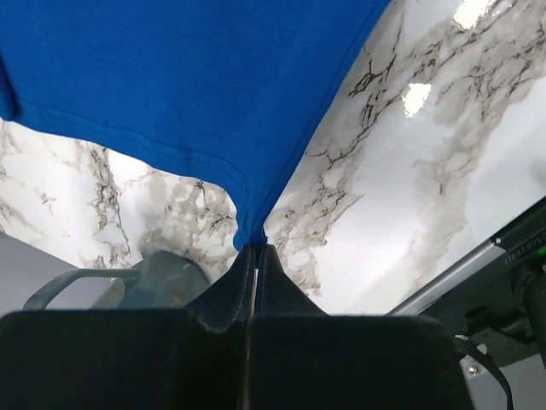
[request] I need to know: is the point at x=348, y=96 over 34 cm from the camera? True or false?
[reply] False.
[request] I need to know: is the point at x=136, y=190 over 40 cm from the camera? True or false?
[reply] False.
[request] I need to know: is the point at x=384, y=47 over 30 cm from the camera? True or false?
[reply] False.
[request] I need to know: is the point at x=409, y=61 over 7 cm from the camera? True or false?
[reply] True.
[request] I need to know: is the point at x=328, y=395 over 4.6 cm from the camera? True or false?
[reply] False.
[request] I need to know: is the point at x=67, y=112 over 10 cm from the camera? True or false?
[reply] True.
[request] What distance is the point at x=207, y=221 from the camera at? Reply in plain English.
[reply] The camera is 23.2 cm from the point at x=207, y=221.
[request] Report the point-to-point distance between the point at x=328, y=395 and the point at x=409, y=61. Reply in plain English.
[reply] Best guess: 14.0 cm.
